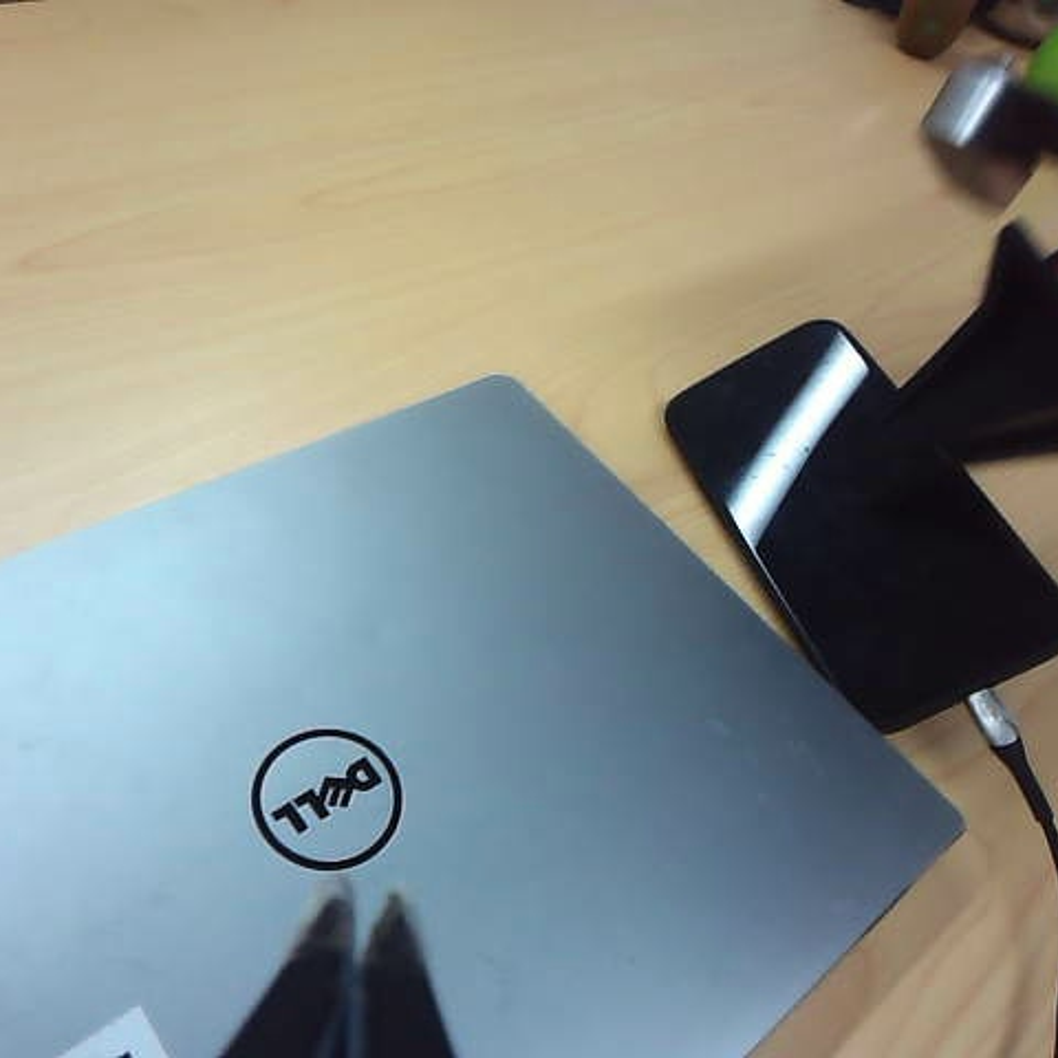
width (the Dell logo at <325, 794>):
3.9 centimeters.
